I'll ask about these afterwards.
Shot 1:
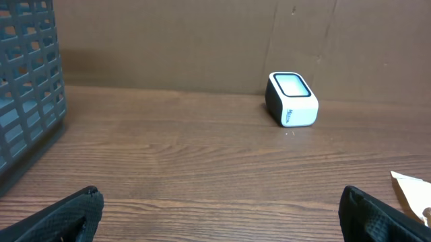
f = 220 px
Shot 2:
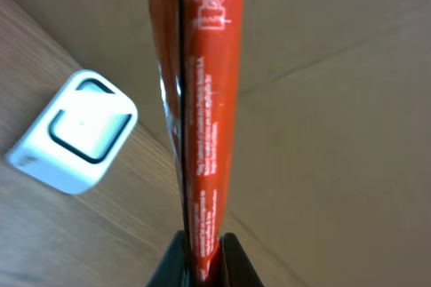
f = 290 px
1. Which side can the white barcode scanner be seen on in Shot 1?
Right
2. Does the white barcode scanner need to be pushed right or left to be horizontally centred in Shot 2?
Right
